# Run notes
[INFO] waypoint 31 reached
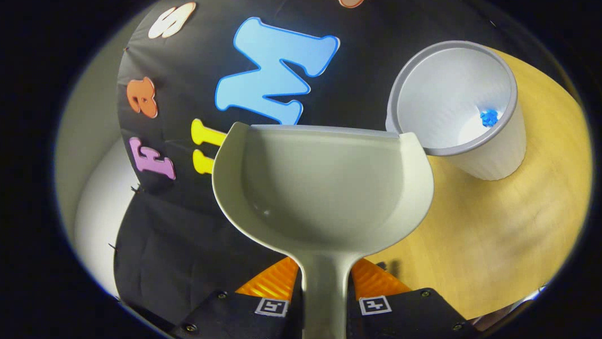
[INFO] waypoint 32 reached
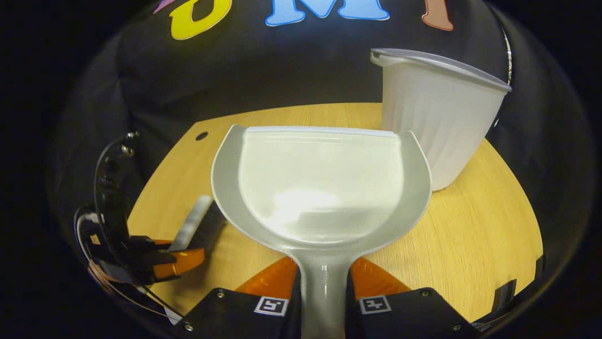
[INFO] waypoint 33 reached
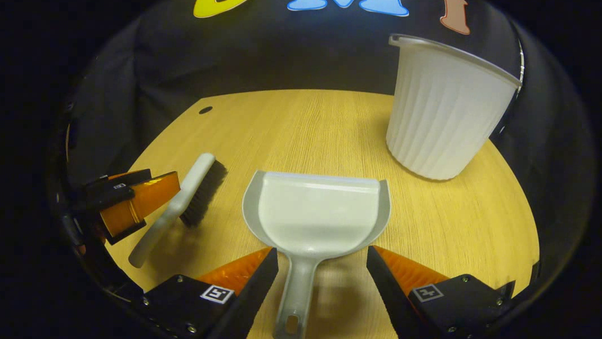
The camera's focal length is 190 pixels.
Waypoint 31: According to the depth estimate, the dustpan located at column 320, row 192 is 0.165 m from the camera.
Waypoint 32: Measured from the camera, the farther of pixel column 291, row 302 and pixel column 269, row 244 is pixel column 269, row 244.
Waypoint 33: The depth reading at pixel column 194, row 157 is 0.350 m.
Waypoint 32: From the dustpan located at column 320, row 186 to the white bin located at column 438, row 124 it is 0.180 m.
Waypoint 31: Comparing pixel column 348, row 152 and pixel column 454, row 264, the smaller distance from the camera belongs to pixel column 348, row 152.
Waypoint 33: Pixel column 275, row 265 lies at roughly 0.133 m from the camera.
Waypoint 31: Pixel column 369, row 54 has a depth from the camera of 0.406 m.
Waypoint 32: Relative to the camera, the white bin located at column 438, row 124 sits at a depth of 0.177 m.
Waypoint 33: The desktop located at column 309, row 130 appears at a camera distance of 0.397 m.
